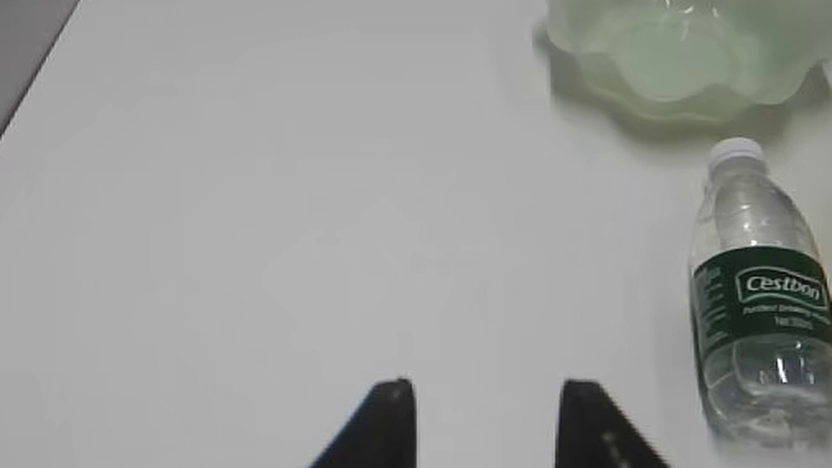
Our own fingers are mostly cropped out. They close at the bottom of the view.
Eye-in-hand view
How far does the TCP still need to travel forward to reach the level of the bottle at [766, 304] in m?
0.236m
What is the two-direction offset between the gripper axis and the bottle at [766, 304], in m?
0.134m right and 0.092m down
